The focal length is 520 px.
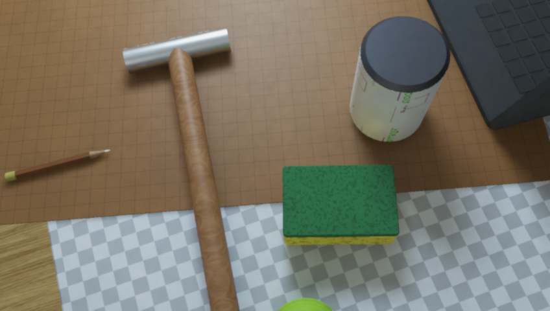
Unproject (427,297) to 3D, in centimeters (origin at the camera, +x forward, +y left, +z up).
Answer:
(46.5, -13.6, -12.6)

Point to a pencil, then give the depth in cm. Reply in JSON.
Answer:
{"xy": [52, 165], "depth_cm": 51.8}

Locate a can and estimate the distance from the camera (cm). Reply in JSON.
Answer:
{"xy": [397, 77], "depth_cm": 42.2}

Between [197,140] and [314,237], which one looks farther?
[197,140]

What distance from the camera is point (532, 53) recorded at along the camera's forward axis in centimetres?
53.5

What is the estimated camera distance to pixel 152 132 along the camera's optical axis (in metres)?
0.54

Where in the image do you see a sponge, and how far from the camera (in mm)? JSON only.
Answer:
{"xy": [339, 205], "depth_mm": 459}

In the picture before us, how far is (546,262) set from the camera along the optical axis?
471 mm

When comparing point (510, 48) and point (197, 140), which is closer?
point (197, 140)

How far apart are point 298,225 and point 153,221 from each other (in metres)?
0.15

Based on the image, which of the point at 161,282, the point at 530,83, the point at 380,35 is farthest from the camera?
the point at 530,83

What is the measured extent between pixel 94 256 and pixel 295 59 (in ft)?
0.93

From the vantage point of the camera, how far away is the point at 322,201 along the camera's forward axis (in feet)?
1.51

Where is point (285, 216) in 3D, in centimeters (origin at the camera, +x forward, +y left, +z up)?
(45.8, -0.9, -5.3)

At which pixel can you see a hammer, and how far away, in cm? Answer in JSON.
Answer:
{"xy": [195, 149], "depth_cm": 49.9}

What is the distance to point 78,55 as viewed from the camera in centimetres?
57.5

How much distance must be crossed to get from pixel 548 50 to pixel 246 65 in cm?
31.3

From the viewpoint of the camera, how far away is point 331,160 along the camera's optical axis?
1.692ft

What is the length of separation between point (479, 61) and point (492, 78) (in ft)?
0.07

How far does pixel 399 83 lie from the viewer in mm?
420

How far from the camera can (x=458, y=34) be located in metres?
0.55
